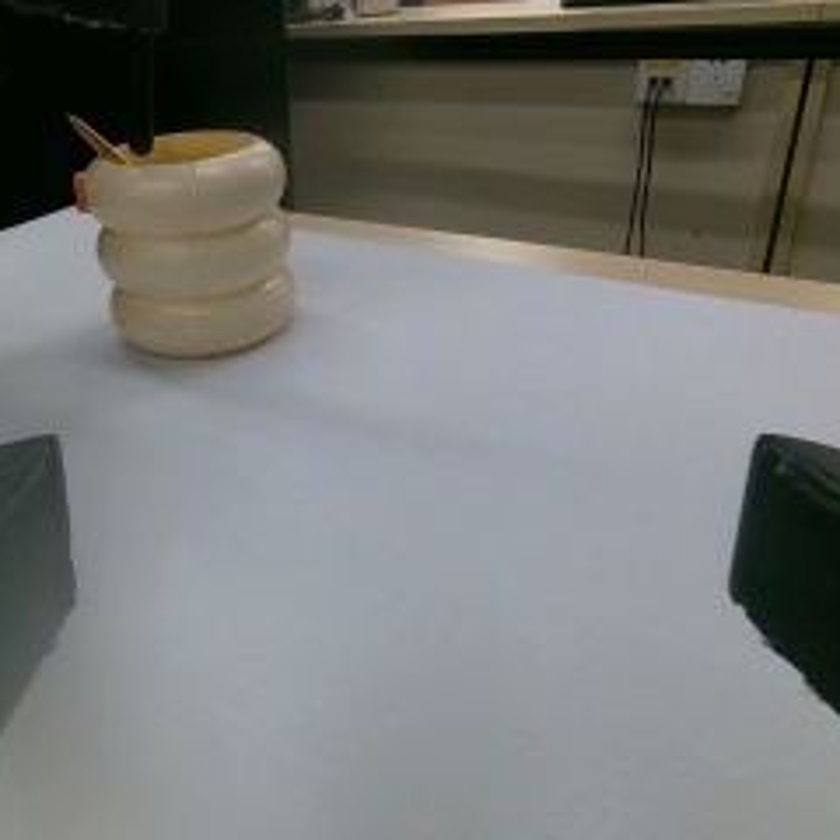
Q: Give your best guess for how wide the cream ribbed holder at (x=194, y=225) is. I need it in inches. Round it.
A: 4in.
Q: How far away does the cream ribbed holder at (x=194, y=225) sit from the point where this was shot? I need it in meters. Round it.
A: 0.36m.
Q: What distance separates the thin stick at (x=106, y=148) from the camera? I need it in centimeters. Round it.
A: 37cm.
